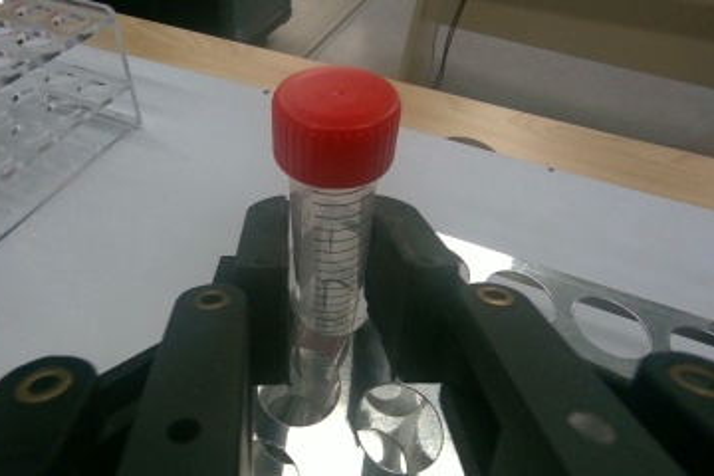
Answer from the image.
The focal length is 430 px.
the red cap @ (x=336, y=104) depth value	6 centimeters.
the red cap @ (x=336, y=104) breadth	2 centimeters.
